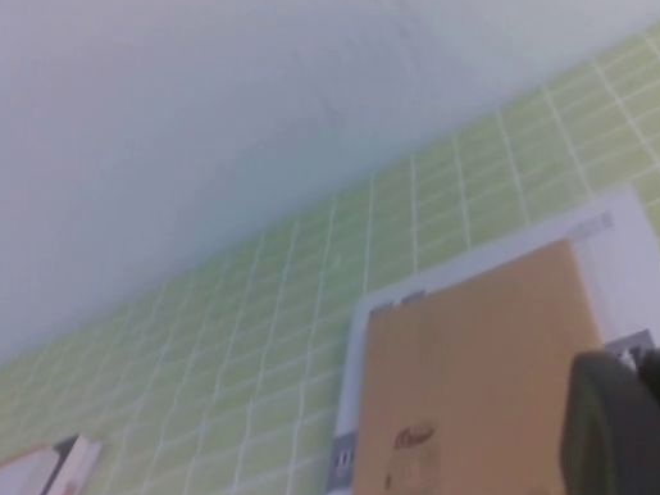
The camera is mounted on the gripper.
Between the spot at x=326, y=330 and the pale wall at x=185, y=108, the one lying at greater depth is the pale wall at x=185, y=108.
Between the tan notebook at x=467, y=404 and the spot at x=130, y=305, the one lying at greater depth is the spot at x=130, y=305.
Between the spot at x=73, y=131 and the spot at x=576, y=99, the one lying at greater depth is the spot at x=73, y=131.
Between the spot at x=513, y=153 and the spot at x=174, y=176, the one lying at greater depth is the spot at x=174, y=176.
